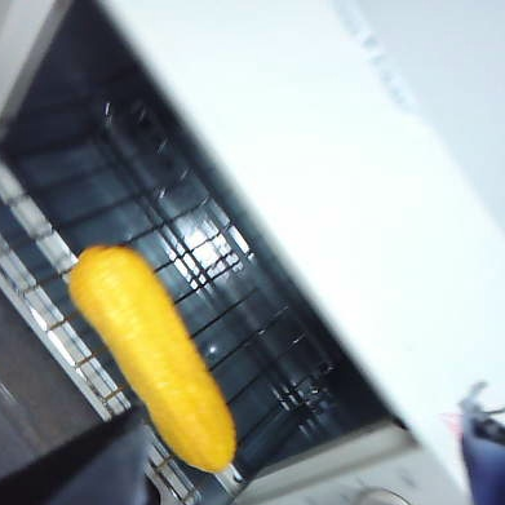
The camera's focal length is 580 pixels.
From this photo, how wide is the corn seen at [151, 357]? [cm] Reply in plain English.
Measured across, the corn seen at [151, 357] comes to 3.9 cm.

how far is it the oven seen at [402, 206] to the corn seen at [151, 357]
[cm] Reply in plain English.
A straight line from the oven seen at [402, 206] to the corn seen at [151, 357] would be 16.2 cm long.

